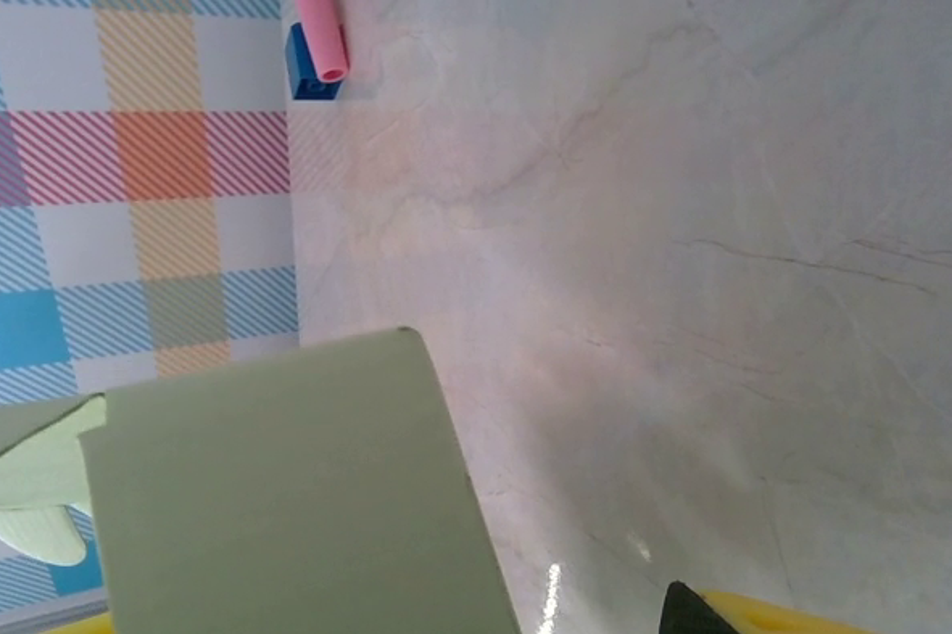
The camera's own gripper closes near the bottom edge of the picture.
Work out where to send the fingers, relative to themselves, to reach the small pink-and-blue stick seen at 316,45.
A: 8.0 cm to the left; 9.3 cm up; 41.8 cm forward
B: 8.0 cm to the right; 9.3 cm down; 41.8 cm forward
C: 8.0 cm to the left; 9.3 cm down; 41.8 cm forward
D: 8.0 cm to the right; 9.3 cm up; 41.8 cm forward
A
